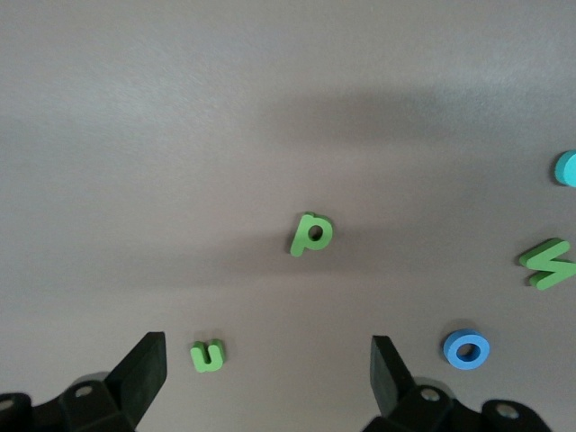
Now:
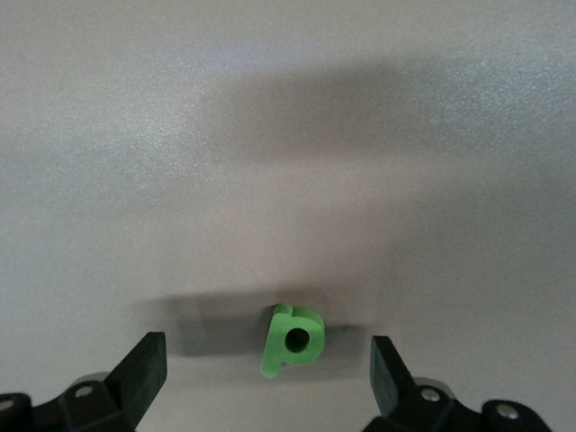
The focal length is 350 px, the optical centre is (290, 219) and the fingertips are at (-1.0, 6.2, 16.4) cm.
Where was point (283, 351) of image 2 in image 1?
[306, 240]
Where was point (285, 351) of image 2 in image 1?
[307, 240]
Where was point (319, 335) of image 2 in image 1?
[329, 229]
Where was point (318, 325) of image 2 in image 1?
[329, 224]
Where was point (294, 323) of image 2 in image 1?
[314, 221]
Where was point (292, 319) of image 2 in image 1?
[314, 219]
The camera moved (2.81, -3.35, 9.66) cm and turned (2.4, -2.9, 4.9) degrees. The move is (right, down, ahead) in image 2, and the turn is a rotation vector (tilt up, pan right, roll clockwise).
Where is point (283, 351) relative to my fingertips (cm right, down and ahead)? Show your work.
Same point in image 1: (306, 240)
Lens distortion: small
With the camera's turn undone = (306, 240) rotated by (-2.4, 2.9, -4.9) degrees = (326, 253)
Parallax in y = 253 - 351 = -98 px
Pixels from centre = 253 - 219 = 34 px
Depth = (focal length * move down - pixels from centre * move ahead) / parallax = (350 * (-3.35) - 34 * 9.66) / (-98) = (-1172.5 - 328.44) / (-98) = -1500.94 / (-98) = 15.3 cm
Right of the camera = (x - centre x) * depth / focal length = (283 - 290) * 15.3 / 350 = -0.3 cm
Down from the camera = (y - centre y) * depth / focal length = (351 - 219) * 15.3 / 350 = 5.8 cm
From the fingertips = (right, down, depth) - fingertips = (-0.3, 5.8, 15.3) - (-1.0, 6.2, 16.4) = (0.7, -0.4, -1.1) cm
Between the fingers? yes
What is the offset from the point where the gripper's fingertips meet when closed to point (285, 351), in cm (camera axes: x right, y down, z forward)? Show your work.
Same point in image 1: (307, 240)
Lens distortion: small
With the camera's turn undone = (307, 240) rotated by (-2.4, 2.9, -4.9) degrees = (327, 253)
Parallax in y = 253 - 351 = -98 px
Pixels from centre = 253 - 219 = 34 px
Depth = (focal length * move down - pixels from centre * move ahead) / parallax = (350 * (-3.35) - 34 * 9.66) / (-98) = (-1172.5 - 328.44) / (-98) = -1500.94 / (-98) = 15.3 cm
Right of the camera = (x - centre x) * depth / focal length = (285 - 290) * 15.3 / 350 = -0.2 cm
Down from the camera = (y - centre y) * depth / focal length = (351 - 219) * 15.3 / 350 = 5.8 cm
From the fingertips = (right, down, depth) - fingertips = (-0.2, 5.8, 15.3) - (-1.0, 6.2, 16.4) = (0.8, -0.4, -1.1) cm
Between the fingers? yes
